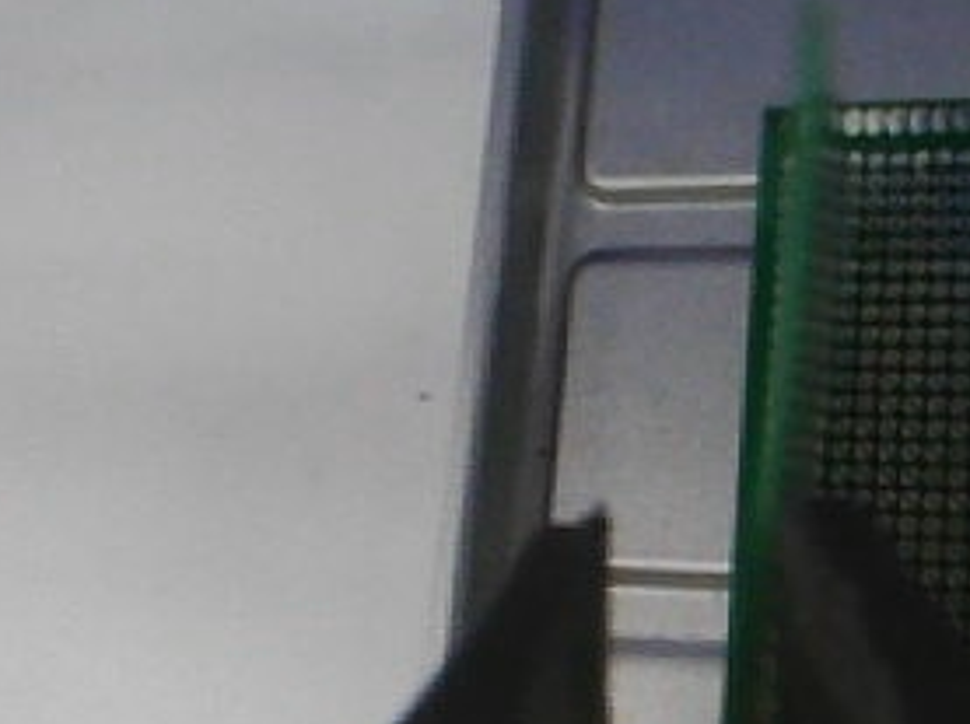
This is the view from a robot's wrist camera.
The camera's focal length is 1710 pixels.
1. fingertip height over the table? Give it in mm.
about 64 mm
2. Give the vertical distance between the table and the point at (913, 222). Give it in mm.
about 0 mm
